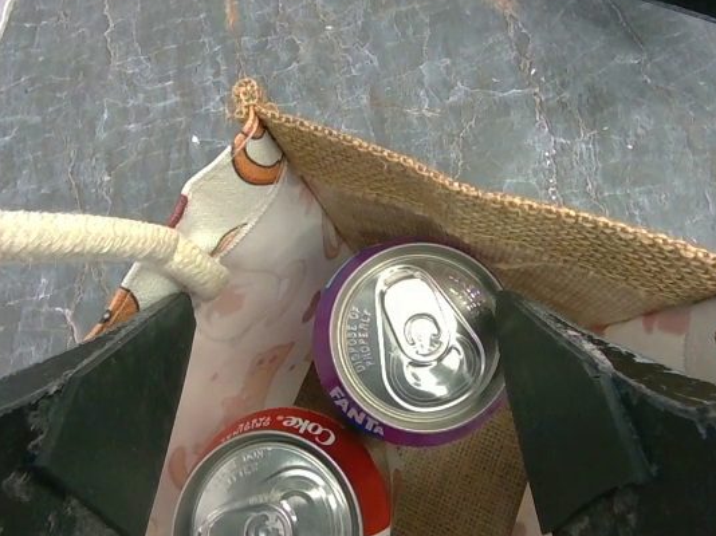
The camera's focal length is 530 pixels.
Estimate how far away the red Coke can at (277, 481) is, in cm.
15.6
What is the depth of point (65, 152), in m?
0.323
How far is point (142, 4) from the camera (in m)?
0.347
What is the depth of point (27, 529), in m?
0.074
